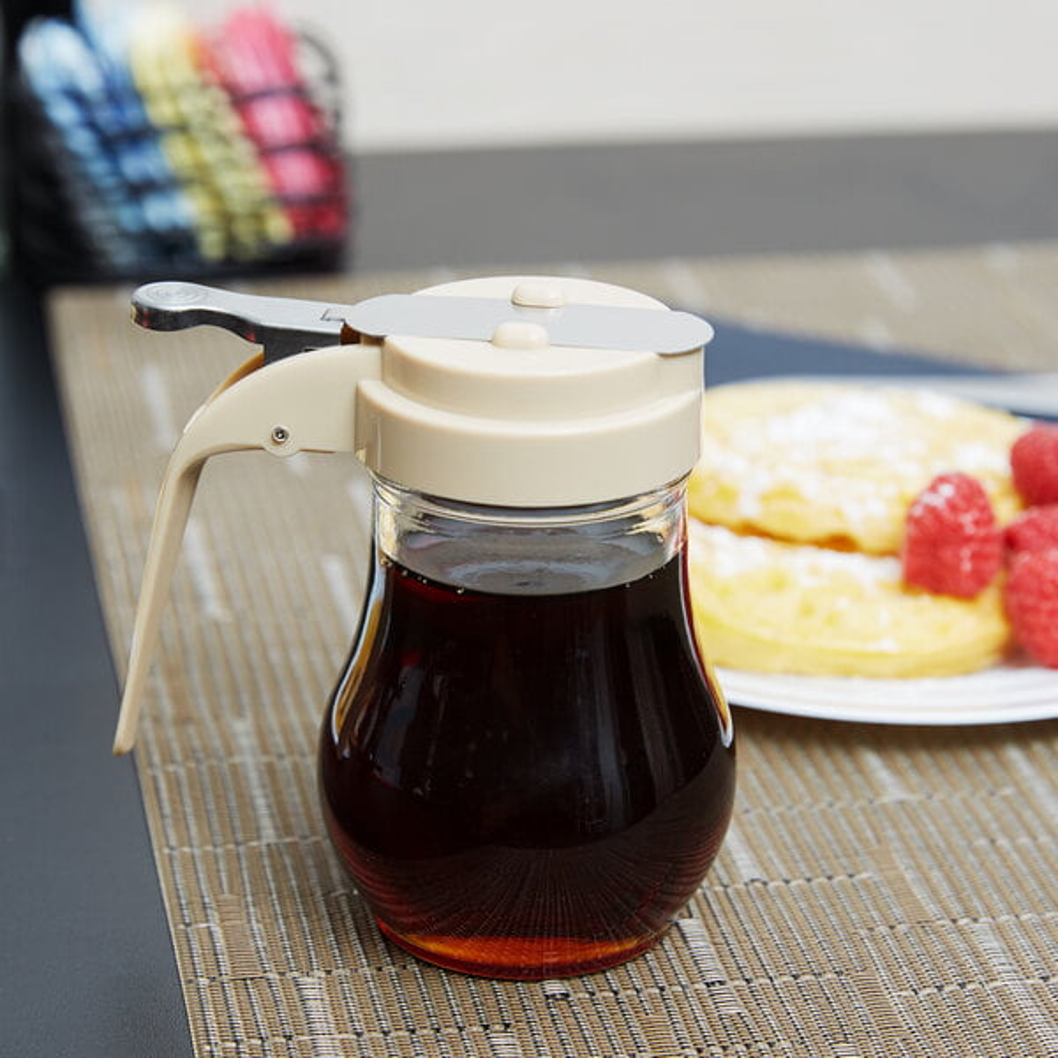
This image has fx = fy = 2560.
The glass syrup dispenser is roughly 3.9 inches across.
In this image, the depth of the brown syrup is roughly 17.4 inches.
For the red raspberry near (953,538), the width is 0.8 inches.
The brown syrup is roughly 2.8 inches across.
